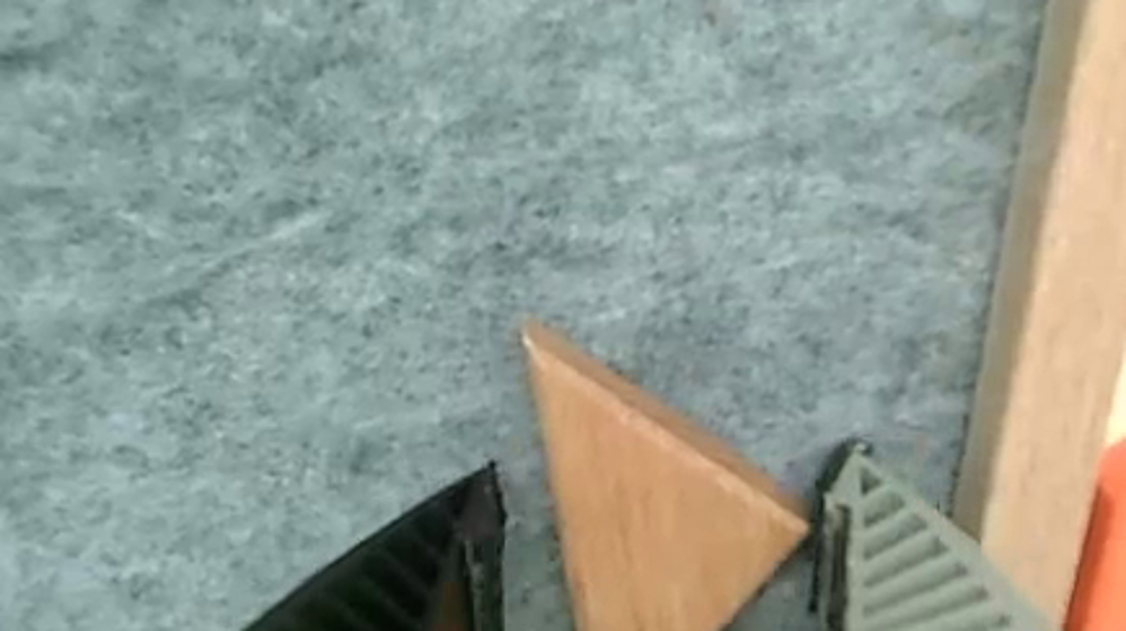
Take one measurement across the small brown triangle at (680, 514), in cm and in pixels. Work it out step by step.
True size: about 2.3 cm
Edges: (559, 535), (789, 496)
Apparent size = sqrt((789 - 559)^2 + (535 - 496)^2) = 233 px
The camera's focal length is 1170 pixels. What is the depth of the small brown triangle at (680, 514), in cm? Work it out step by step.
Depth = focal length * true size / apparent size = 1170 * 2.3 / 233 = 11.5 cm
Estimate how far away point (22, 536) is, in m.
0.127
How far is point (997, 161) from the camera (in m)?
0.110
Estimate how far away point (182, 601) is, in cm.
12.9
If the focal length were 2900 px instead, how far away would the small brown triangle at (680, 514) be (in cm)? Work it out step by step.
Depth = focal length * true size / apparent size = 2900 * 2.3 / 233 = 28.6 cm
